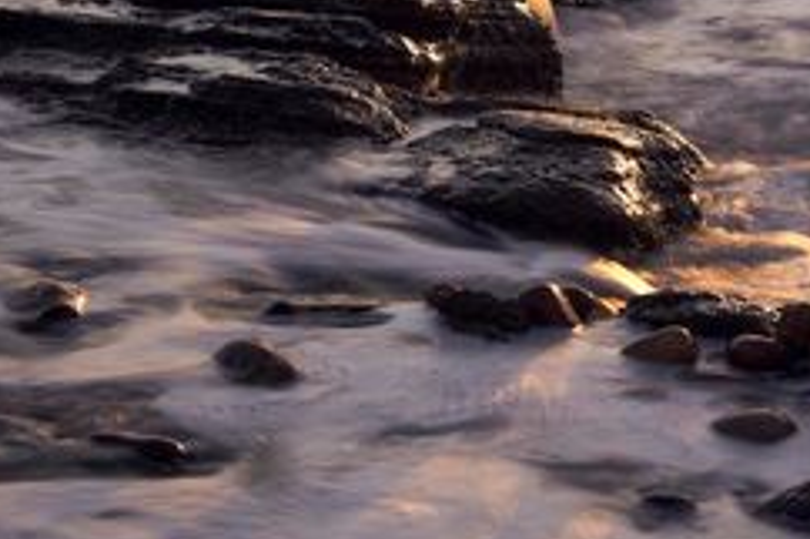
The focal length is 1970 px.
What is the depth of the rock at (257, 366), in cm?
412.1
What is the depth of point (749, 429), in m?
3.953
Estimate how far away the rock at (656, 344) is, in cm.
439.8
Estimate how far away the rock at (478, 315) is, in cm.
457.0
